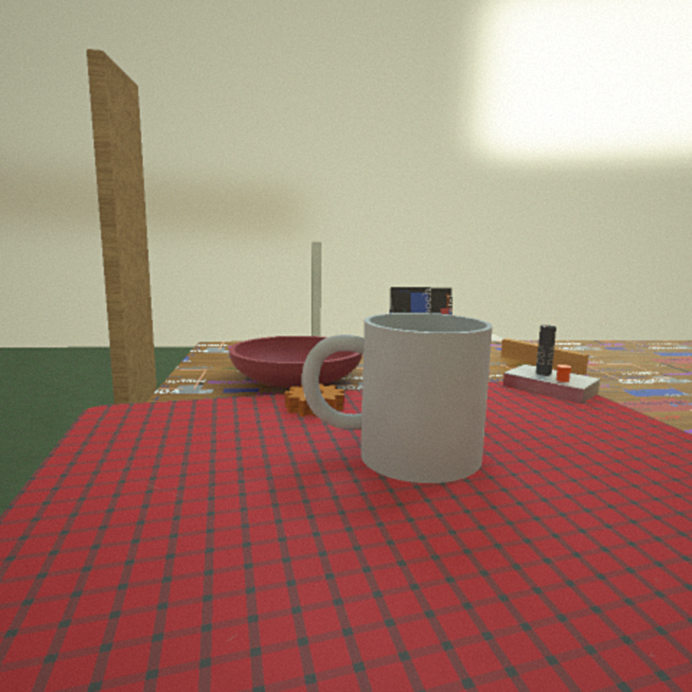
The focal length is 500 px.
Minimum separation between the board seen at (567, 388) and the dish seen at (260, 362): 134 mm
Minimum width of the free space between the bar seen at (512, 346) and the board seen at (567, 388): 60 mm
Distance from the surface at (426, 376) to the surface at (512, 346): 351 mm
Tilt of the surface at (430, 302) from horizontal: 77°
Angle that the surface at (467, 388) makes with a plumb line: 0°
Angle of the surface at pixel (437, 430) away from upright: 0°
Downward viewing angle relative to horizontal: 12°
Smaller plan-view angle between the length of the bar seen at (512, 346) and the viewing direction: 37°
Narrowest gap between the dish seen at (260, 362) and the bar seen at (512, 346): 192 mm
